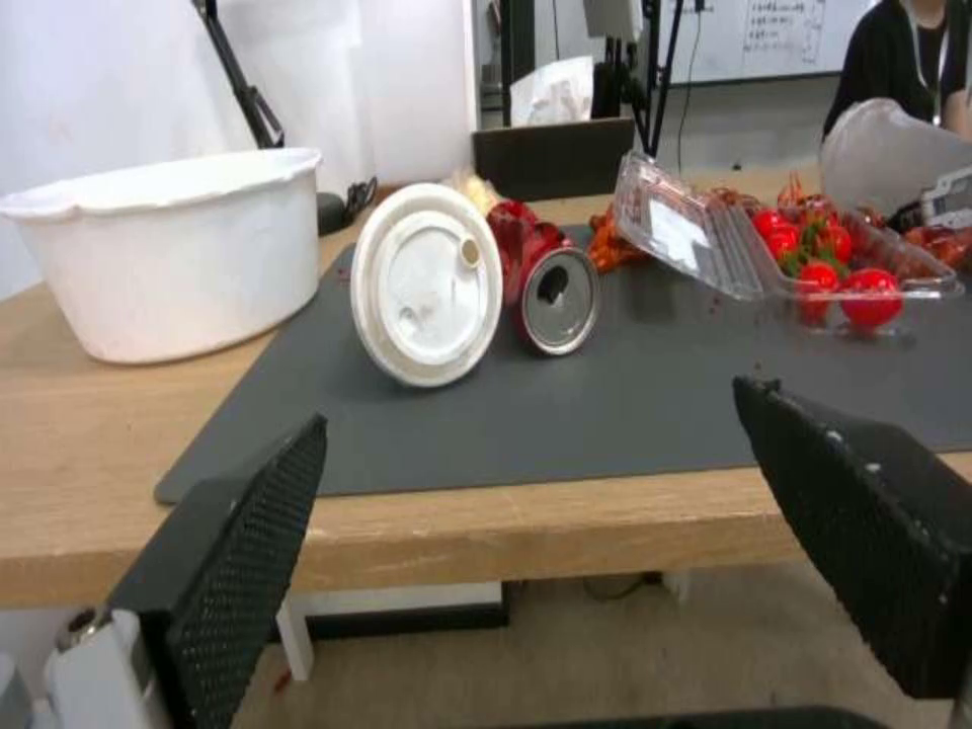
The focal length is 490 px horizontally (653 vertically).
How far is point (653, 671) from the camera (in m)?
1.033
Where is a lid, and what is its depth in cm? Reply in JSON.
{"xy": [426, 274], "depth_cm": 27.7}
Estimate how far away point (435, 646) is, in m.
1.110
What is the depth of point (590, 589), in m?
1.202
